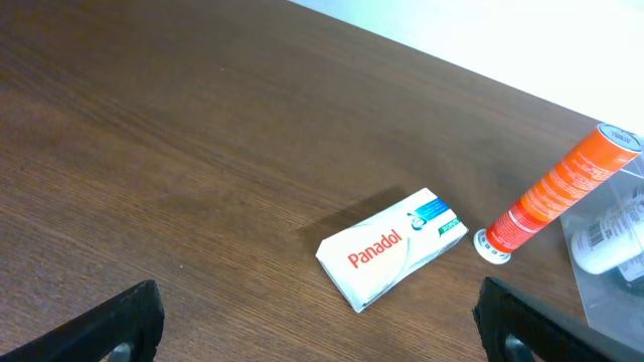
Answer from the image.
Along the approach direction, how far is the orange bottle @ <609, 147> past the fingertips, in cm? approx. 12 centimeters
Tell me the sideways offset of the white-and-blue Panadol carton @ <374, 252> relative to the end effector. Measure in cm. right: 4 centimeters
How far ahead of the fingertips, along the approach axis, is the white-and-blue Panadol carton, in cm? approx. 12 centimeters
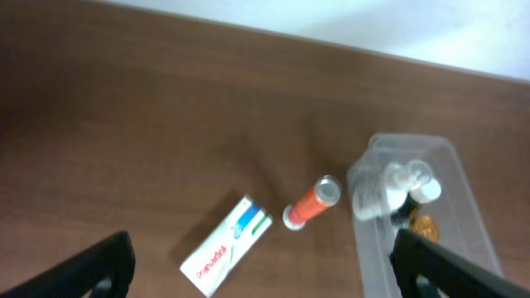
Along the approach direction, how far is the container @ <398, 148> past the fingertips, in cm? approx. 28 centimeters
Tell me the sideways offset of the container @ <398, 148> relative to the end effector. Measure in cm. right: 19 centimeters
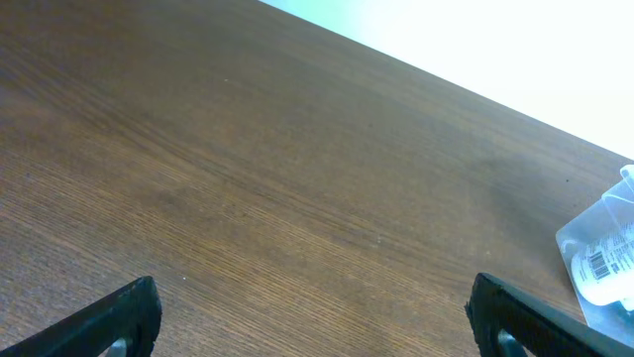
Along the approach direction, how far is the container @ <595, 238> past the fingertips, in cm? approx. 18 centimeters
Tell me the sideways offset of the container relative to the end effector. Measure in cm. right: 27 centimeters
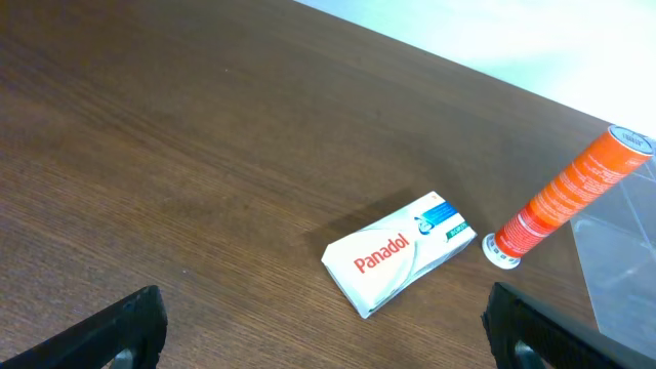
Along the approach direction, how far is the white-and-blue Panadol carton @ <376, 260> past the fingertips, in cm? approx. 11 centimeters
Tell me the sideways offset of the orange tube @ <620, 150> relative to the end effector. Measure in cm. right: 18 centimeters
